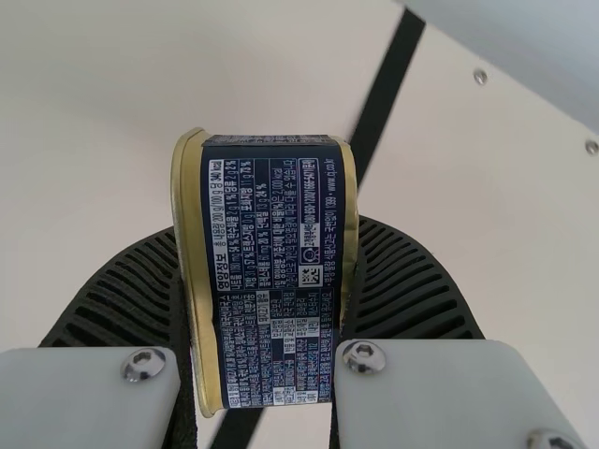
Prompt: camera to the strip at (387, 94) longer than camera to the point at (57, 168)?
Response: Yes.

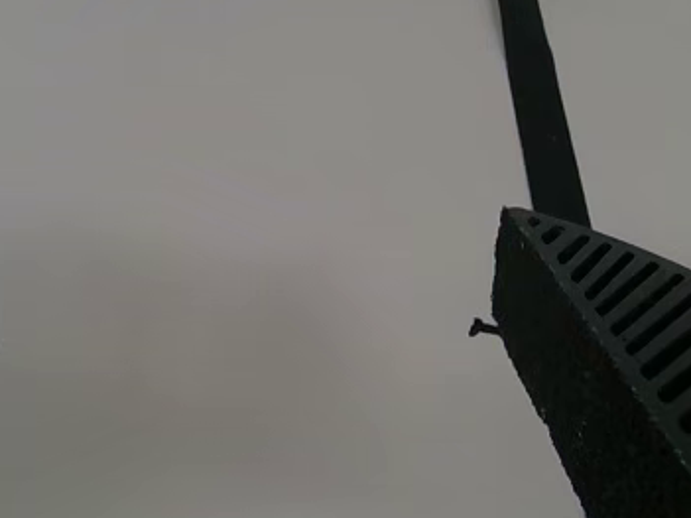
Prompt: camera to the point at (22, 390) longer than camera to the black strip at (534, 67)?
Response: No.

